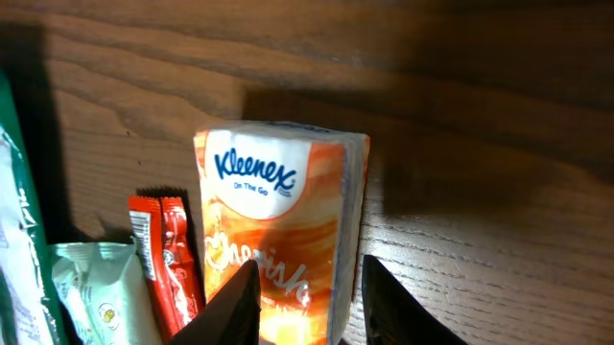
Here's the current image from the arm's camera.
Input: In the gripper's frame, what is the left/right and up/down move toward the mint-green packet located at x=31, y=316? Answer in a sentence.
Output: Aligning the claw with the mint-green packet located at x=31, y=316 in the end effector's frame takes 16.6 centimeters to the left and 8.7 centimeters down.
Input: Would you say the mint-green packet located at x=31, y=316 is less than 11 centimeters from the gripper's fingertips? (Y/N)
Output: N
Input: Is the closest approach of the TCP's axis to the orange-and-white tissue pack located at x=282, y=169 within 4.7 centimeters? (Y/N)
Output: Y
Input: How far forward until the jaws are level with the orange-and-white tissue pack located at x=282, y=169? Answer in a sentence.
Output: In the gripper's forward direction, the gap from the tips to the orange-and-white tissue pack located at x=282, y=169 measures 0.7 centimeters.
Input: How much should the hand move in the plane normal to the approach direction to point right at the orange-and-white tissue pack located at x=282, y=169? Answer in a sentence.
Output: To line the gripper up with the orange-and-white tissue pack located at x=282, y=169 in its own frame, it should move 0.6 centimeters to the left and 3.6 centimeters up.
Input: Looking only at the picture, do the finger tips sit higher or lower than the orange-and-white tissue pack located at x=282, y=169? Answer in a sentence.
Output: In the picture, the finger tips appear lower than the orange-and-white tissue pack located at x=282, y=169.
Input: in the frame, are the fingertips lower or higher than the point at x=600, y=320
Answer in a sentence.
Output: In the frame, the fingertips appear higher than the point at x=600, y=320.
